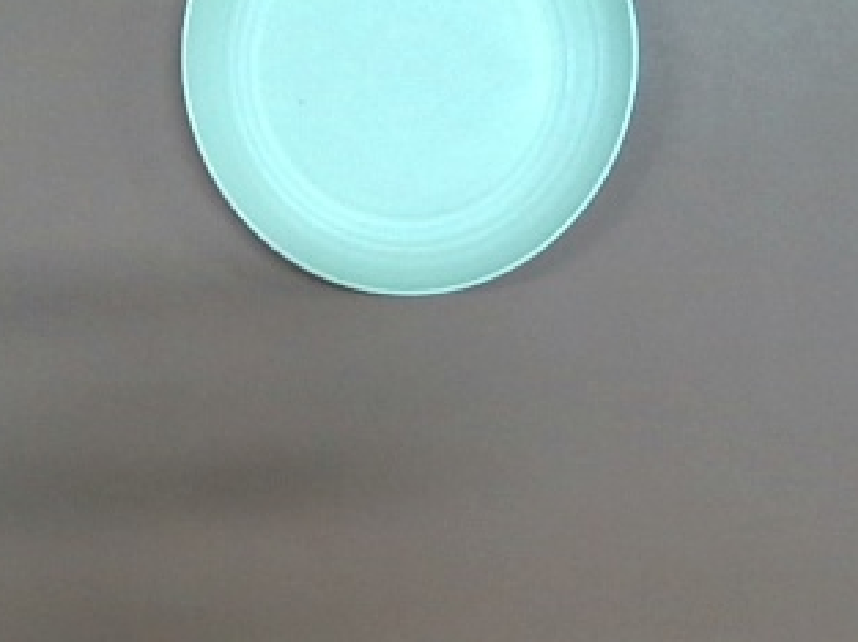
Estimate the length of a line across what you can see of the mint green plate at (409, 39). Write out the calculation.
Physical span: about 22.2 cm
Edges: (185, 56), (637, 56)
Span in the image = 637 - 185 = 452 px
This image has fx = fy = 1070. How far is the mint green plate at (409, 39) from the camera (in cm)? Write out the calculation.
Depth = focal length * physical span / span in the image = 1070 * 22.2 / 452 = 52.6 cm
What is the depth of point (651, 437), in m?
0.577
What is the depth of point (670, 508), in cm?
58.6
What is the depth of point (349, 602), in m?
0.606
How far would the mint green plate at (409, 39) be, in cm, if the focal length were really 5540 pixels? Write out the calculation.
Depth = focal length * physical span / span in the image = 5540 * 22.2 / 452 = 272.1 cm
